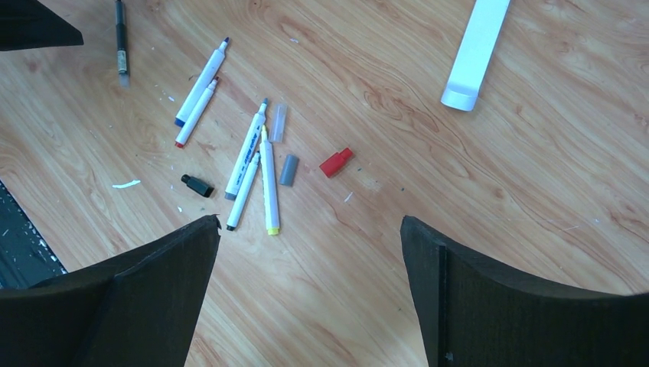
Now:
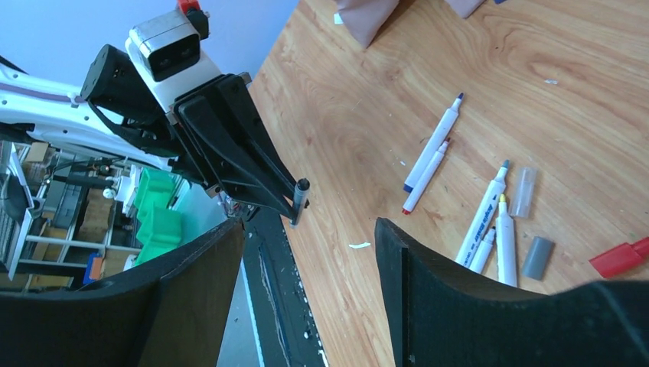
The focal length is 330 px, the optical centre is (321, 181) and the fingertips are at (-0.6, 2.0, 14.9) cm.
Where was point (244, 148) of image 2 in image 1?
out of view
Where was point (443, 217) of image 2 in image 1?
[215, 147]
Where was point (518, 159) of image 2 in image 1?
[274, 98]
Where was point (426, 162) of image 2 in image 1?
[197, 98]
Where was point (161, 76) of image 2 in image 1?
out of view
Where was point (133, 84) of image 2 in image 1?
out of view
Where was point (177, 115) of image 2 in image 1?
out of view
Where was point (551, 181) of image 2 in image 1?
[296, 115]
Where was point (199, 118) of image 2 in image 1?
out of view
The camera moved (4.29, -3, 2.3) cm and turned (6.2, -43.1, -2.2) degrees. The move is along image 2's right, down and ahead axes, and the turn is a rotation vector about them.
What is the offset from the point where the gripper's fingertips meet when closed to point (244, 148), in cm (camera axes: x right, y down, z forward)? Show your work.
Same point in image 1: out of view, so can't triangulate
Estimated depth ≈ 27.6 cm
Right of the camera = (x − centre x) × depth ÷ focal length = (244 − 321) × 27.6 ÷ 330 = -6.4 cm
Down from the camera = (y − centre y) × depth ÷ focal length = (148 − 181) × 27.6 ÷ 330 = -2.8 cm
From the fingertips = (right, down, depth) − fingertips = (-6.4, -2.8, 27.6) − (-0.6, 2.0, 14.9) = (-5.8, -4.8, 12.7) cm
Between the fingers? no
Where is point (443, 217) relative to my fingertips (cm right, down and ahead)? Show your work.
Same point in image 1: (215, 147)
Lens distortion: small
With the camera's turn undone = (215, 147) rotated by (-6.2, 43.1, 2.2) degrees = (478, 185)
Disparity in x = 478 − 443 = 35 px
Pixels from centre = 478 − 321 = 157 px
Depth = (focal length × move right − pixels from centre × move ahead) ÷ disparity = (330 × 4.29 − 157 × 2.3) ÷ 35 = (1415.7 − 361.1) ÷ 35 = 1054.6 ÷ 35 = 30.1 cm
Right of the camera = (x − centre x) × depth ÷ focal length = (443 − 321) × 30.1 ÷ 330 = 11.1 cm
Down from the camera = (y − centre y) × depth ÷ focal length = (217 − 181) × 30.1 ÷ 330 = 3.3 cm
From the fingertips = (right, down, depth) − fingertips = (11.1, 3.3, 30.1) − (-0.6, 2.0, 14.9) = (11.7, 1.3, 15.2) cm
Between the fingers? no
